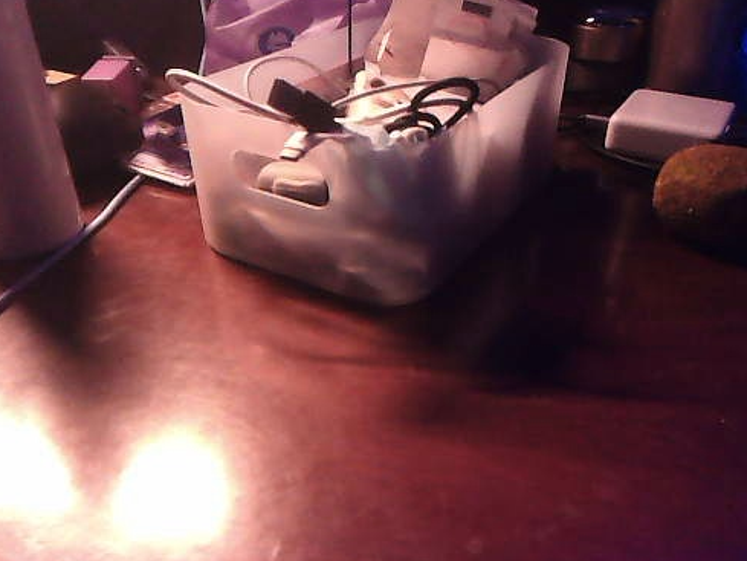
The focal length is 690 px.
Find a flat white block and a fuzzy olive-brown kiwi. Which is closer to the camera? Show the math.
Flat white block: pixel (671, 124), depth: about 49.1 cm
Fuzzy olive-brown kiwi: pixel (718, 193), depth: about 37.5 cm
Comparison: 37.5 < 49.1
Closer: fuzzy olive-brown kiwi
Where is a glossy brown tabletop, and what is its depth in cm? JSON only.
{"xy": [504, 485], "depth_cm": 26.1}
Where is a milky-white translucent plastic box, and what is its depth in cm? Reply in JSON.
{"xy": [397, 208], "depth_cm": 32.4}
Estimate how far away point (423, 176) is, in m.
0.318
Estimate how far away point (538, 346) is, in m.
0.329
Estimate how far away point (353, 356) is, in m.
0.322
